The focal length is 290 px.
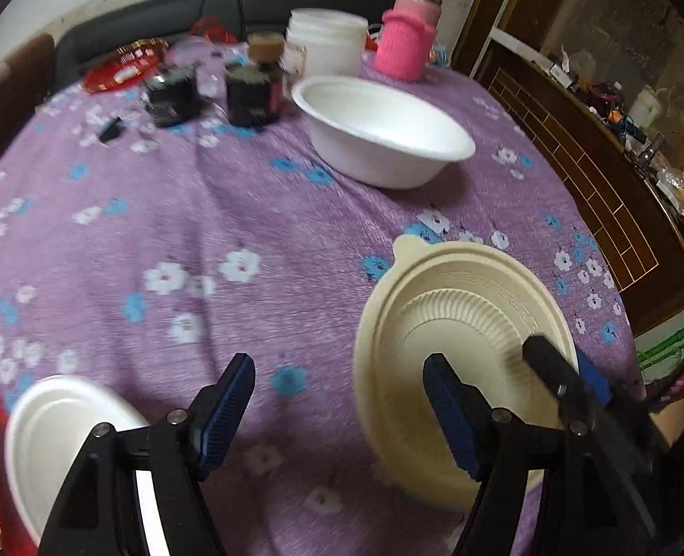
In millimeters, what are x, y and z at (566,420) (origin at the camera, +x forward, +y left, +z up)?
(85, -98, -62)

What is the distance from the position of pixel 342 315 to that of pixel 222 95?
0.287 m

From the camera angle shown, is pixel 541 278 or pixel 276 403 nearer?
pixel 276 403

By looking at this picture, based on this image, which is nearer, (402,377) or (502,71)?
(402,377)

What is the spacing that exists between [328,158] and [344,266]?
8.3 centimetres

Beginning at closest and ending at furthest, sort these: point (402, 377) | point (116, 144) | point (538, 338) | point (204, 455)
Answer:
point (204, 455), point (538, 338), point (402, 377), point (116, 144)

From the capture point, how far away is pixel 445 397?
0.087 meters

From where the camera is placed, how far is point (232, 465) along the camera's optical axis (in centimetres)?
11.7

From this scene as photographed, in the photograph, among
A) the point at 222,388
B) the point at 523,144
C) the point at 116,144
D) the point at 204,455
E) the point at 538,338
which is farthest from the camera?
the point at 523,144

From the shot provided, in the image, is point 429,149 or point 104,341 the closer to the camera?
point 104,341

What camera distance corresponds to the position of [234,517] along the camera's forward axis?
10.2cm

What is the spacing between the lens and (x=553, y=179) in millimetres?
298

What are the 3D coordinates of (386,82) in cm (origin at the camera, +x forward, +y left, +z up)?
(34.3, -6.5, 28.2)

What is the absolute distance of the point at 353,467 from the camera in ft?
0.422

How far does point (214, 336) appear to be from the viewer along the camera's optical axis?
0.148 metres

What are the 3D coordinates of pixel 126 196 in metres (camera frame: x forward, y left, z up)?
(0.179, 0.175, 0.067)

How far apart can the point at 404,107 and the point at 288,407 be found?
268 mm

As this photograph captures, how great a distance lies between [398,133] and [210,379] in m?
0.254

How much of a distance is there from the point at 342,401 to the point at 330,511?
0.065 meters

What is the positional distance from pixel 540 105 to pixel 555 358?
1046 millimetres

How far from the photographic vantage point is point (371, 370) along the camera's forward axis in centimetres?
11.4

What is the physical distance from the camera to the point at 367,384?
112 millimetres

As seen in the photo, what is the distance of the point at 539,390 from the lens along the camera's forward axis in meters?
0.141
